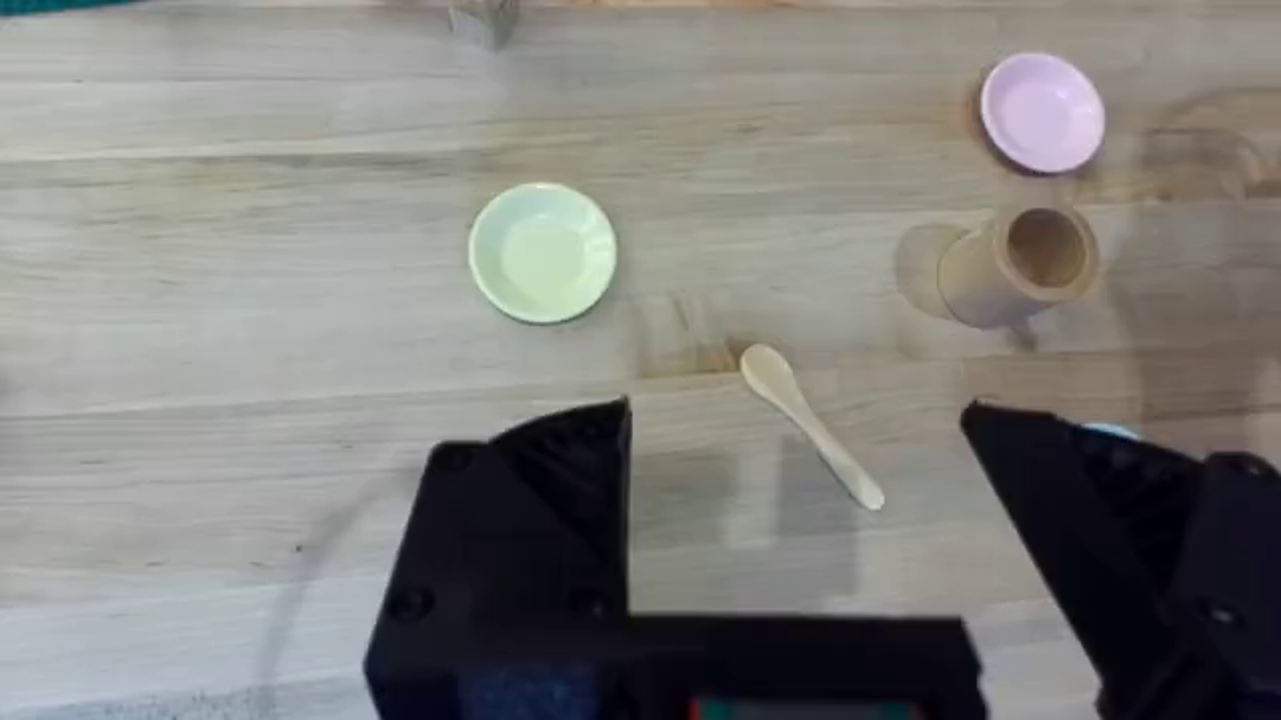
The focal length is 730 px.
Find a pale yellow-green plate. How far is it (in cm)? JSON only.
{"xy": [541, 253], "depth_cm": 40.4}
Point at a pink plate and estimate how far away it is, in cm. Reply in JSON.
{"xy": [1043, 111], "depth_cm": 45.4}
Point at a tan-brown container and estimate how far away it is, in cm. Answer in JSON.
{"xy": [1021, 261], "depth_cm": 40.7}
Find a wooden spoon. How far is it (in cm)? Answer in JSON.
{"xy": [809, 423], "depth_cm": 40.1}
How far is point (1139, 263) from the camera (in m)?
0.448
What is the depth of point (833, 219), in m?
0.431
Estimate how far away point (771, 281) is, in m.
0.420
